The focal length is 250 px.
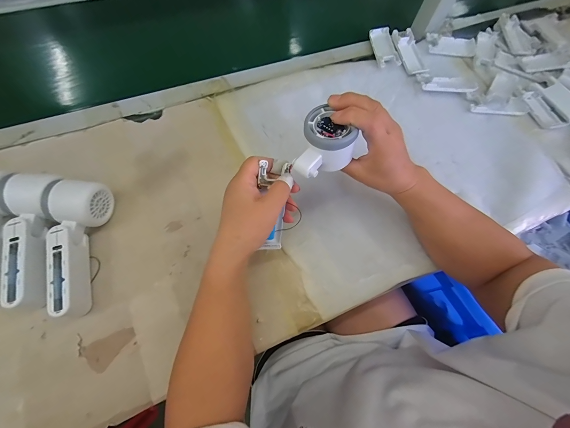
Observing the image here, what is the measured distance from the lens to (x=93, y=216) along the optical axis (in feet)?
1.044

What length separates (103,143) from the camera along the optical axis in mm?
386

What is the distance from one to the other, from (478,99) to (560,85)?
15.8 cm

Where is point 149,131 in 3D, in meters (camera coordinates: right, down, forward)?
(-0.218, -0.133, 0.405)

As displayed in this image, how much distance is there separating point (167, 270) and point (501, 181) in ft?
1.674

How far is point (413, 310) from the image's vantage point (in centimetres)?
46.8

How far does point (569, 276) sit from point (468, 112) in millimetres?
322

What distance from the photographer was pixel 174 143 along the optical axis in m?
0.399

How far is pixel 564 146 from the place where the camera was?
1.427 feet

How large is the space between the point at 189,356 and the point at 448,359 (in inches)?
10.86

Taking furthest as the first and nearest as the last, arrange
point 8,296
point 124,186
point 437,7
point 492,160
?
1. point 437,7
2. point 492,160
3. point 124,186
4. point 8,296

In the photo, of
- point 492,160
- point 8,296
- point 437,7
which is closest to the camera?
point 8,296

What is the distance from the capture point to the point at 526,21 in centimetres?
54.4

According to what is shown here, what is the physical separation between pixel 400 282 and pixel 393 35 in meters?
0.489

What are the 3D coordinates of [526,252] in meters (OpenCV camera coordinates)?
(0.292, 0.046, 0.304)

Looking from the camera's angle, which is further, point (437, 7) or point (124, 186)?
point (437, 7)

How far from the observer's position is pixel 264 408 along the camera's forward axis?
401 mm

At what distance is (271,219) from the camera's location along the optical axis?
253 millimetres

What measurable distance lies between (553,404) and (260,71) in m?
0.557

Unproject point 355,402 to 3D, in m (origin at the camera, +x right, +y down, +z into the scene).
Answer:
(0.077, 0.205, 0.274)

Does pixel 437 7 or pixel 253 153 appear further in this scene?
pixel 437 7

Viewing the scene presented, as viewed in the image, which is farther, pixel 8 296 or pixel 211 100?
pixel 211 100

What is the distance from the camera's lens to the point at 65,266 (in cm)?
28.4
